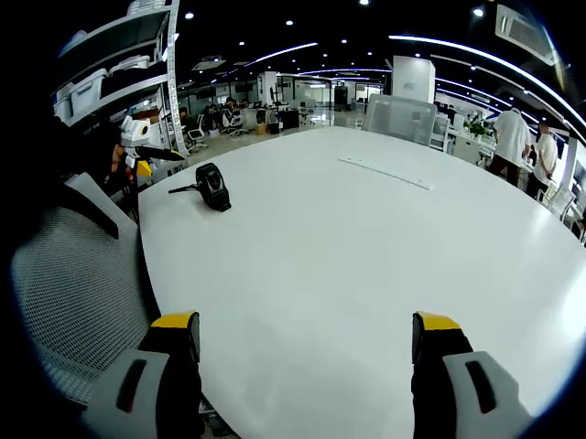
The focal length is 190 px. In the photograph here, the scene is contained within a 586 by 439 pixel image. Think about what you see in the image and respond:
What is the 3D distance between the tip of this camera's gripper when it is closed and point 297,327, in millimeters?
77

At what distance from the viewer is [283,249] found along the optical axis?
28.2 cm

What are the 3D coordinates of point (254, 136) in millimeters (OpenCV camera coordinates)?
(-1123, -2136, 4243)

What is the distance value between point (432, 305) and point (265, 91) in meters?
6.737

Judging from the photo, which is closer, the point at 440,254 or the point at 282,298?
the point at 282,298

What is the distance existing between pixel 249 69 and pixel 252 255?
727.8cm

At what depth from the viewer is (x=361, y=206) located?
1.205 ft

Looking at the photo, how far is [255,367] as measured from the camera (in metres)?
0.149

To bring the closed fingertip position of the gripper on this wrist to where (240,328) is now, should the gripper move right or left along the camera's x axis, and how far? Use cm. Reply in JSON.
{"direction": "left", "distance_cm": 7.0}

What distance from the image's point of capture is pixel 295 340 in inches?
6.85

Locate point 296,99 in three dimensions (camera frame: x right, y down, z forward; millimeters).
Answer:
(-147, -4038, 5277)

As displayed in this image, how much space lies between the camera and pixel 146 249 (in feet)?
0.940

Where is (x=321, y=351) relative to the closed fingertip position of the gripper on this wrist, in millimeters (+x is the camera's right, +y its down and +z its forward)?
(17, 63, 37)

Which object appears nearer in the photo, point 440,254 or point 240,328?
point 240,328

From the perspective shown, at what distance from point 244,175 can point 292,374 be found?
0.497 meters

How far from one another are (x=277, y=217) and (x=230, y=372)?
263 millimetres

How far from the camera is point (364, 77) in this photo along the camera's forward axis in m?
4.819

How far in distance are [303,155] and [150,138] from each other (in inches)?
44.50

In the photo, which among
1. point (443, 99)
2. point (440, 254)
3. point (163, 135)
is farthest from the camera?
point (443, 99)

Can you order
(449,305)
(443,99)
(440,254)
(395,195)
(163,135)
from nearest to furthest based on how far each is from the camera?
(449,305) < (440,254) < (395,195) < (163,135) < (443,99)

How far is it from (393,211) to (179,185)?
23.30 inches

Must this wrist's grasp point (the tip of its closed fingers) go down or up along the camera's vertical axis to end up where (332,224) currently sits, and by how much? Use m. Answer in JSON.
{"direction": "up", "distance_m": 0.063}

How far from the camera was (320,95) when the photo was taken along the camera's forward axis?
17.519ft

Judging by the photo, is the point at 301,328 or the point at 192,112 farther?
the point at 192,112

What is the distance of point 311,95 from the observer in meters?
5.319

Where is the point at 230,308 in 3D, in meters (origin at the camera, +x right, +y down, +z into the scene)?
(-0.083, 0.098, 0.204)

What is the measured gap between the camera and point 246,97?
5.468 metres
